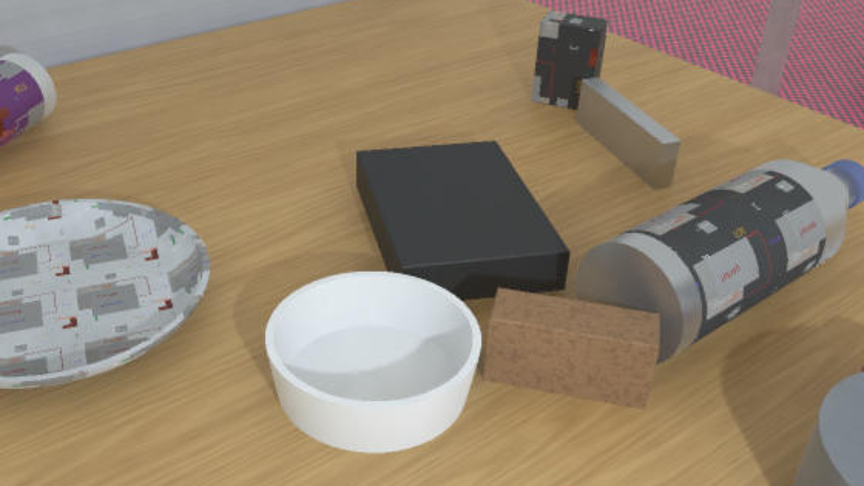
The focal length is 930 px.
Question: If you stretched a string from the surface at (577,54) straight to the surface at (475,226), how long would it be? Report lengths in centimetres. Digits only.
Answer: 24.6

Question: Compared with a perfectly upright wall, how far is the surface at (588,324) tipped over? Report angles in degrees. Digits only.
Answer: 90

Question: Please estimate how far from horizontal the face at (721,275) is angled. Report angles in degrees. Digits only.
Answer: 55

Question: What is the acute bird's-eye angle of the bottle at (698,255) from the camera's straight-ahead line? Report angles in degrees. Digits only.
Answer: 47

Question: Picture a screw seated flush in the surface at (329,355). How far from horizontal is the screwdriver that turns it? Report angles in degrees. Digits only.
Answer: 90

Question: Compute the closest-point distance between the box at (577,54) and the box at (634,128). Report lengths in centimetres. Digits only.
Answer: 1.4

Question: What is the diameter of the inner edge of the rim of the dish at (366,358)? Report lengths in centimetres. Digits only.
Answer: 9.7

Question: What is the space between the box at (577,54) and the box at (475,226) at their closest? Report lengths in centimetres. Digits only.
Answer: 13.3

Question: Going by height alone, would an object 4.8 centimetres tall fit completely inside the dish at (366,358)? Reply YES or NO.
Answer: NO

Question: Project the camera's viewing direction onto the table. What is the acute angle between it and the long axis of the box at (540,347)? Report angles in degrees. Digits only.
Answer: 80

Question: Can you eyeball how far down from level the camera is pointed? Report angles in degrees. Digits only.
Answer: 33

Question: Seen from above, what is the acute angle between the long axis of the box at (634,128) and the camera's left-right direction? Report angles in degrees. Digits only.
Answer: 69

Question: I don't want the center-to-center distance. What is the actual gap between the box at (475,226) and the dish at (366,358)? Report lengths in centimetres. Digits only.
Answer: 1.3

